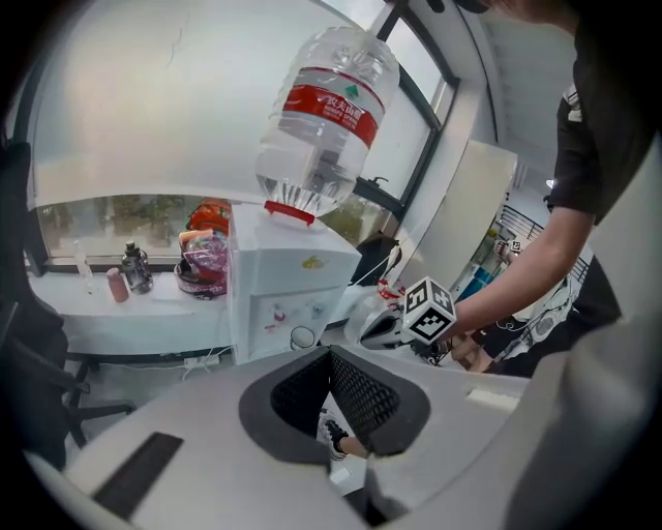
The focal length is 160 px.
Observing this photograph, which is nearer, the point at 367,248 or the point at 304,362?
the point at 304,362

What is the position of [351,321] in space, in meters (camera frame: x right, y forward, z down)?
(0.165, 1.204, 0.448)

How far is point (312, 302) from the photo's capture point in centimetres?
43.5

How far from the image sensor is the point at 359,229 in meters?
1.354

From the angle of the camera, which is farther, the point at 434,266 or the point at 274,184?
the point at 434,266

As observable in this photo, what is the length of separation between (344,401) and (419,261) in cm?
139.5

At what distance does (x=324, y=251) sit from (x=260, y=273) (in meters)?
0.134

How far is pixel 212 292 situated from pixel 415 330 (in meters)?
0.734

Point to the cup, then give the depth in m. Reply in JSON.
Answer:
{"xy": [301, 339], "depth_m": 0.511}

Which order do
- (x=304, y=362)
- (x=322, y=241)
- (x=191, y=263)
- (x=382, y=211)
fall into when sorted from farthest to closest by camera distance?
1. (x=382, y=211)
2. (x=191, y=263)
3. (x=322, y=241)
4. (x=304, y=362)

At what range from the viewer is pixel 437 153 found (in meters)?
1.042

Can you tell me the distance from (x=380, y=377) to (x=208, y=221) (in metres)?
0.769

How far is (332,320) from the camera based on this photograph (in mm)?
1171

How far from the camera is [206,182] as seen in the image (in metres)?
0.568

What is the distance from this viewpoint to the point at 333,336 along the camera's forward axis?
1203 mm

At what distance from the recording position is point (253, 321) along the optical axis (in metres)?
0.344

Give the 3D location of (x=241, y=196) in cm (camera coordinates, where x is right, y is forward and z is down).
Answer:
(-45.1, 69.4, -35.2)

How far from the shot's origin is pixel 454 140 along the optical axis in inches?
35.43
